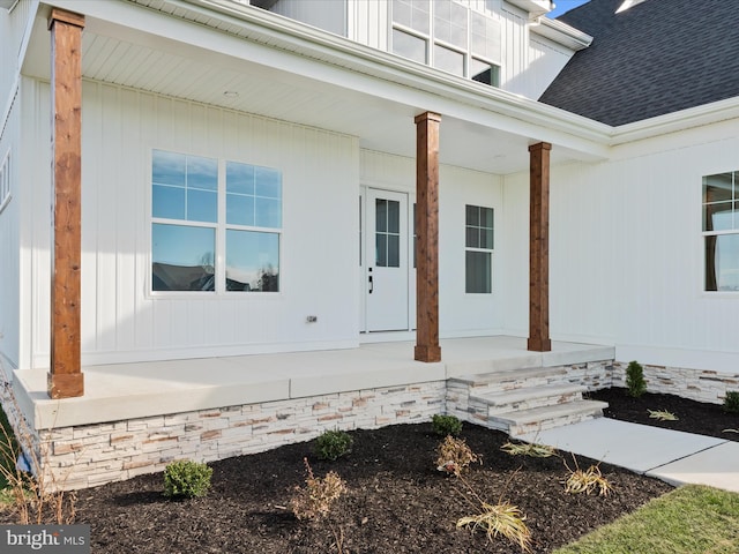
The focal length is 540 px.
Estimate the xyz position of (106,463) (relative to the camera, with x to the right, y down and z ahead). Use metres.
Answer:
(-1.79, 1.27, 3.69)

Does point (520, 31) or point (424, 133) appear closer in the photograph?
point (424, 133)

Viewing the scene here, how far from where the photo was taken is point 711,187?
6.50m

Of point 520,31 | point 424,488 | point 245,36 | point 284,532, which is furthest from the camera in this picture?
point 520,31

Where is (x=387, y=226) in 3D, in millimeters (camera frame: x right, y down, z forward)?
(257, -722, 7781)

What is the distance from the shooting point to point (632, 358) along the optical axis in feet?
23.6

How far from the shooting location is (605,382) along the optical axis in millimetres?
7191

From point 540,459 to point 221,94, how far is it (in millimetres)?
4571

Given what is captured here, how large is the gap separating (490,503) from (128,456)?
97.7 inches

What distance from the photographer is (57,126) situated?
364 cm

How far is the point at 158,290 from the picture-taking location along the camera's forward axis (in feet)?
18.2

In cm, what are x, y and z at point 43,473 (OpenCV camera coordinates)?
(-206, 124, 342)

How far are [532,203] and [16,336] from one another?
19.1ft

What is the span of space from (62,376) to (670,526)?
12.7 feet

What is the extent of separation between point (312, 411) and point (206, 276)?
2106mm

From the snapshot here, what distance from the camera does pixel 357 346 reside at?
270 inches

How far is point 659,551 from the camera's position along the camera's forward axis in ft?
9.36

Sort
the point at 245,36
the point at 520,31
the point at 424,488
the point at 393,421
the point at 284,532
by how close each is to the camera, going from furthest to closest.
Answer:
the point at 520,31 > the point at 393,421 > the point at 245,36 > the point at 424,488 > the point at 284,532

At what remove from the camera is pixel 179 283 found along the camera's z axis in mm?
5699

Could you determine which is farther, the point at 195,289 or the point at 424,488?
the point at 195,289

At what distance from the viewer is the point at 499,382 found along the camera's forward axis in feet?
18.3

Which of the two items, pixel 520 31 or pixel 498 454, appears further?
pixel 520 31

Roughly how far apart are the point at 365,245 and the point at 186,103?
2.94m
